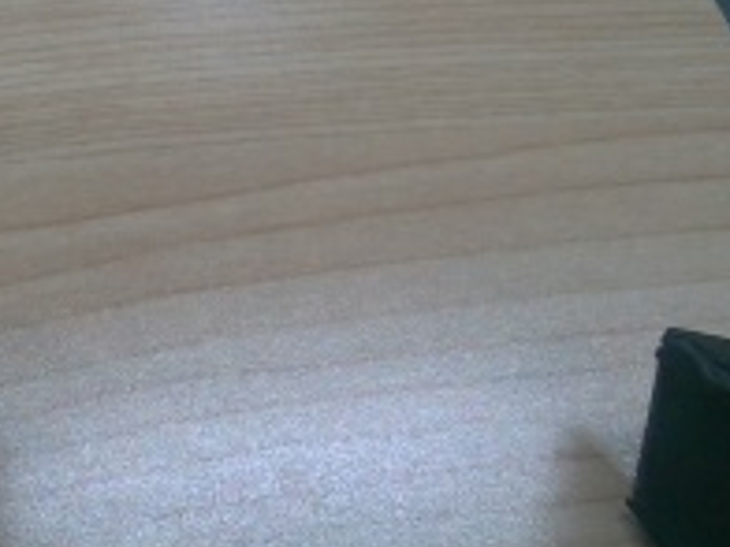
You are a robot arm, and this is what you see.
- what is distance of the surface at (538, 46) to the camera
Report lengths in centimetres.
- 15.0 centimetres
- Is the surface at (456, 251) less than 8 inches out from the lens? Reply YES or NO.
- YES
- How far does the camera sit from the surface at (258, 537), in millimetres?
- 98 millimetres
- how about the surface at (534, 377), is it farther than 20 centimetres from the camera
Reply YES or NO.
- NO
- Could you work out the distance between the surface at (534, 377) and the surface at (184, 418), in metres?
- 0.048 metres
